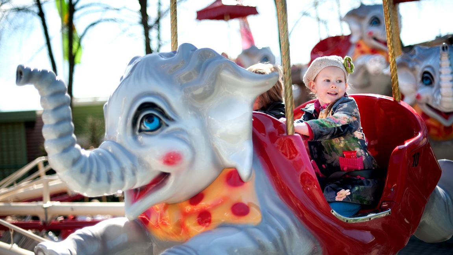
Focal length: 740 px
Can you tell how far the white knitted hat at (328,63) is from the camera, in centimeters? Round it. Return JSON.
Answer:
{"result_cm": 309}
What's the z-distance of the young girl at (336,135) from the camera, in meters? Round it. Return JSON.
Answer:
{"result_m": 2.93}
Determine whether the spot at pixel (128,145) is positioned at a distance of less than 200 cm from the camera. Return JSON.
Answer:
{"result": false}
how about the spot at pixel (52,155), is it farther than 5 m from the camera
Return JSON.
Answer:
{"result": false}
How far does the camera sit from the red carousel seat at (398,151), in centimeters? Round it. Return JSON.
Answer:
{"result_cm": 310}
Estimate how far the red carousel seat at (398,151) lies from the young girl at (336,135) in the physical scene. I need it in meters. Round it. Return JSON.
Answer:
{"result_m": 0.34}
